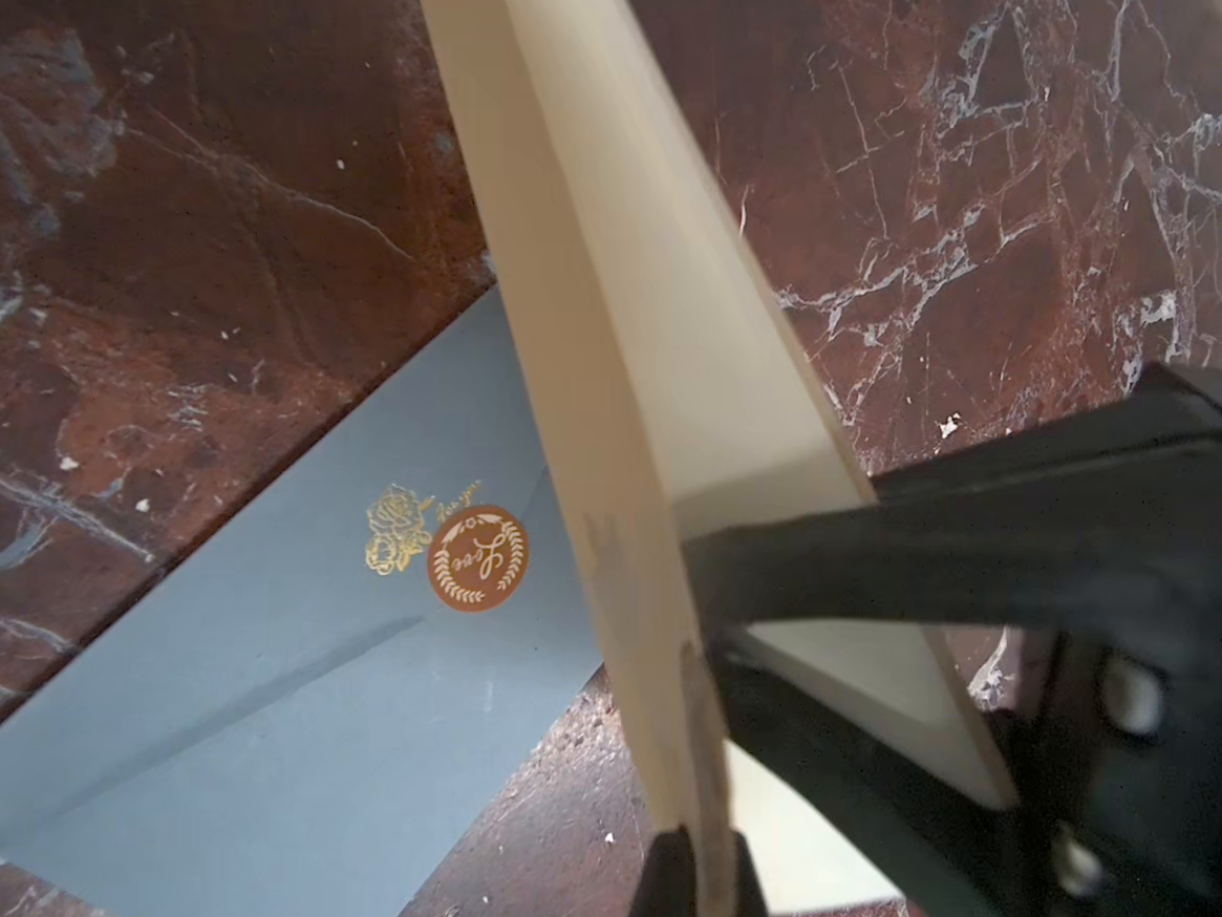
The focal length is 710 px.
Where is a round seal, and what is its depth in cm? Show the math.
Pixel: (477, 560)
Opposite edges: (478, 506), (478, 611)
Span in the image = 611 - 506 = 105 px
True span ≈ 2.9 cm
Depth = focal length · true span / span in the image = 710 · 2.9 / 105 = 19.6 cm
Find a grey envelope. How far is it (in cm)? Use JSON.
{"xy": [239, 779], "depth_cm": 17.9}
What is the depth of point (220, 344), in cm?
16.7
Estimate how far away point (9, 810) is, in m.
0.154
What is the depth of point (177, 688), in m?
0.168
